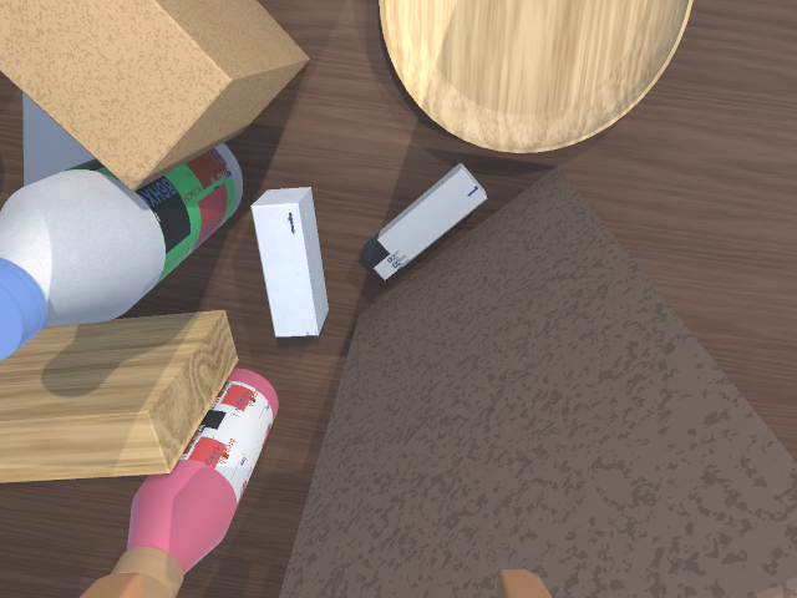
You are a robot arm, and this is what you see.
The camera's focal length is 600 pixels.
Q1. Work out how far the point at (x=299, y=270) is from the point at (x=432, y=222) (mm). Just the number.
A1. 75

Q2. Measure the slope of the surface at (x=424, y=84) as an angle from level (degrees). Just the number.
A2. 29

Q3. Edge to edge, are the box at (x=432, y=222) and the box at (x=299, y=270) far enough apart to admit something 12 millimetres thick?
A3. yes

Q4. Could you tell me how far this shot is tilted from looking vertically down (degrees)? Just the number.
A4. 25

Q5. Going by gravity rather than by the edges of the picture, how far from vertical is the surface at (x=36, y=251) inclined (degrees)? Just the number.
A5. 24

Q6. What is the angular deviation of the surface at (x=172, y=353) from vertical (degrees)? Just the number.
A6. 0

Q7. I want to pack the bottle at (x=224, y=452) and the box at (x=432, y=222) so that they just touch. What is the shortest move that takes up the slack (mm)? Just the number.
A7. 111

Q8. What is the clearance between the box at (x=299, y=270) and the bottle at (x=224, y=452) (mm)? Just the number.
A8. 51

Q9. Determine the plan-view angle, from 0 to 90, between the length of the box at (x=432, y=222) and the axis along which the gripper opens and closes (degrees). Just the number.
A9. 42

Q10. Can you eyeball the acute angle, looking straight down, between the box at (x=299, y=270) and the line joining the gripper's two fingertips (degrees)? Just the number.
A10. 85

